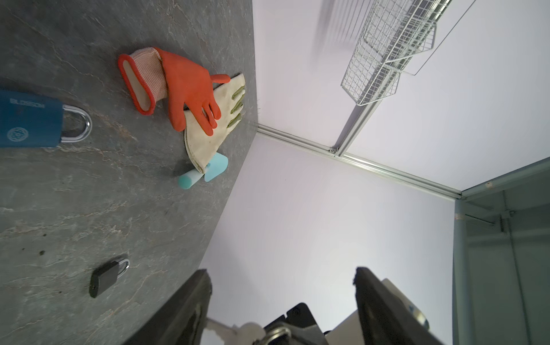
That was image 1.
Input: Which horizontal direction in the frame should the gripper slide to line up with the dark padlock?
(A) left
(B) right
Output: A
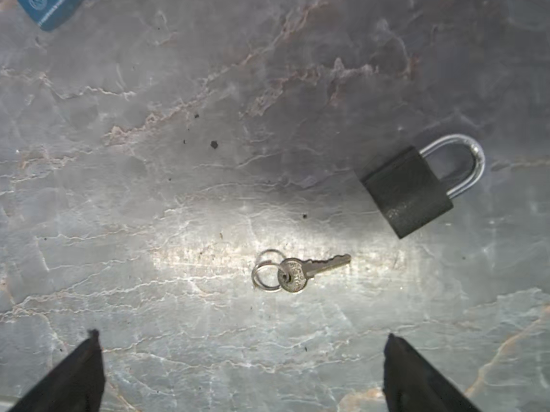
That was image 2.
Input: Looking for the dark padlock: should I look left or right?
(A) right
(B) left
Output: A
